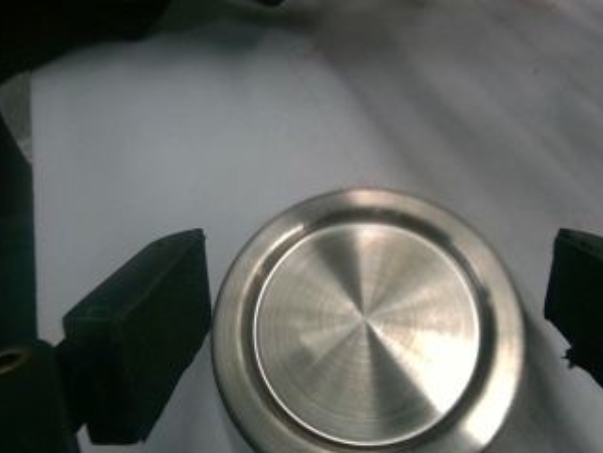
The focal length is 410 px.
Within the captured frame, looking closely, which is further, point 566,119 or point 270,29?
point 270,29

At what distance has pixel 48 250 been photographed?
0.461ft

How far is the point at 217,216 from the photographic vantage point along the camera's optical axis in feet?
0.452

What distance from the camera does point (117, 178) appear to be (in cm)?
15.3

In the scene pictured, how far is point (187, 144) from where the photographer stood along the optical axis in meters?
0.157

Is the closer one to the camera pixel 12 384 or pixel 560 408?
pixel 12 384

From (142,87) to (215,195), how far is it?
0.069 metres

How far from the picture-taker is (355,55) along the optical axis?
0.560ft

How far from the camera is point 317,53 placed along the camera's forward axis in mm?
174

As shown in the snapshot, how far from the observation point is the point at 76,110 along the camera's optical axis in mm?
175

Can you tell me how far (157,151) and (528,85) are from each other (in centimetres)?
14.3

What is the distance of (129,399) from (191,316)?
22mm

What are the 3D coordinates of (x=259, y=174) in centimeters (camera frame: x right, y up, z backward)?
(-1.4, 1.8, -14.5)

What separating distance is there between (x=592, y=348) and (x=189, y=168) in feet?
0.427

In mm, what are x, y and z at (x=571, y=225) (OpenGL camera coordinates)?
(83, 0, -117)

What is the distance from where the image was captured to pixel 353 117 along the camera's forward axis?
0.501 feet

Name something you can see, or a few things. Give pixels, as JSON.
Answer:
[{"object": "round brushed-metal lid", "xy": [366, 327]}]

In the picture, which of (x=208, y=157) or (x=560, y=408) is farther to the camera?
(x=208, y=157)
